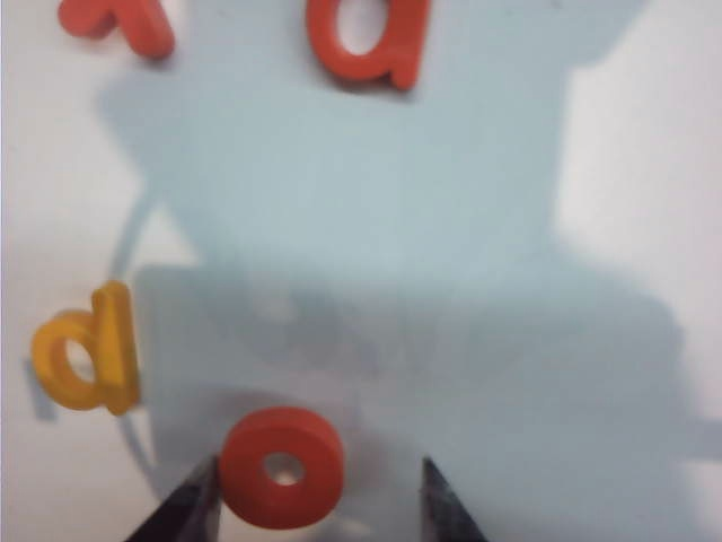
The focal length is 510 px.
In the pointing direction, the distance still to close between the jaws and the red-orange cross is 4.0 centimeters.
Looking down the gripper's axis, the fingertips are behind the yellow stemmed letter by 2.7 centimeters.
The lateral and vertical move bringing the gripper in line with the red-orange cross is 3.7 centimeters left and 7.1 centimeters up.
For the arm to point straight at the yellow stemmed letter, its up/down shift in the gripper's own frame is 0.5 centimeters up.
